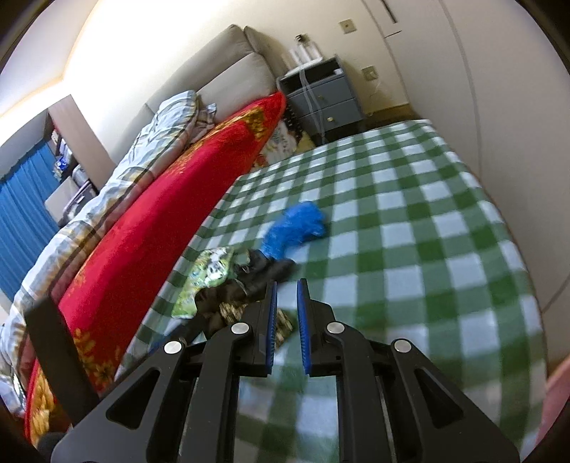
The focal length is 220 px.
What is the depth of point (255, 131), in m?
0.717
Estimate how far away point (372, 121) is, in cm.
117.8
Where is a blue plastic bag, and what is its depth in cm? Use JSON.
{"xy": [299, 224], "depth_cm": 25.9}
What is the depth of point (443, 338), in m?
0.114
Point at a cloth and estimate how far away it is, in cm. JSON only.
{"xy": [416, 258], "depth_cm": 17.4}
